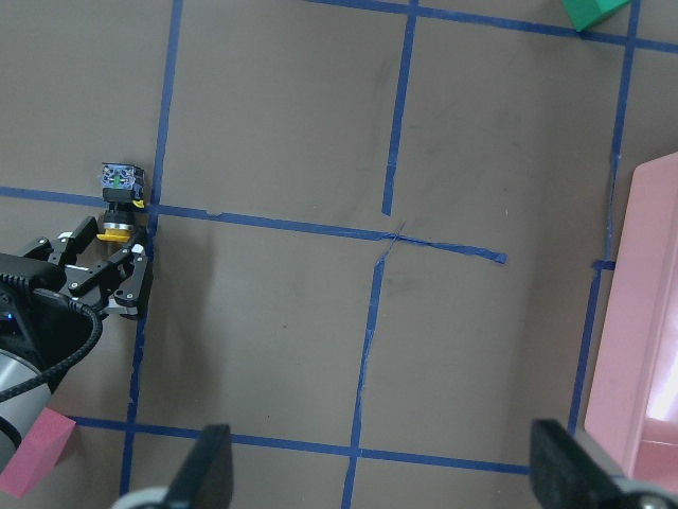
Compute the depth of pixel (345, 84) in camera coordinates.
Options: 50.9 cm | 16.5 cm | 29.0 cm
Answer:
50.9 cm
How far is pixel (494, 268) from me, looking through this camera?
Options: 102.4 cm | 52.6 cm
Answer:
52.6 cm
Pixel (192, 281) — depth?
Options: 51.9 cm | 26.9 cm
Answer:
51.9 cm
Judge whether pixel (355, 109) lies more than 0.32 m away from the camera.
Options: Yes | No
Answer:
Yes
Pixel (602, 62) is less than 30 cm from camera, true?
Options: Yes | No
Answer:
No
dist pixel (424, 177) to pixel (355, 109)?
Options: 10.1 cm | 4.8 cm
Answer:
10.1 cm
